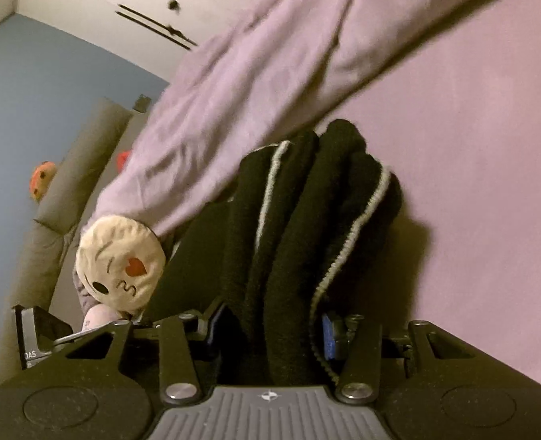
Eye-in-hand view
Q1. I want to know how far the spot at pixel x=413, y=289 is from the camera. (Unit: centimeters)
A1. 19.0 cm from the camera.

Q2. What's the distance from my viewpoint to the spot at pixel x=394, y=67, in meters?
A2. It's roughly 0.310 m from the lens.

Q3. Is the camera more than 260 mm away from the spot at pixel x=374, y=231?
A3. Nope

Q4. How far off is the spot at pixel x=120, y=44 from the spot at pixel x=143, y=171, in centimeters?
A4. Around 209.5 cm.

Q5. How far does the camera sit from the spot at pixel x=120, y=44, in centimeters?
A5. I'd estimate 188.3 cm.

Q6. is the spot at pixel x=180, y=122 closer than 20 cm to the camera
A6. Nope

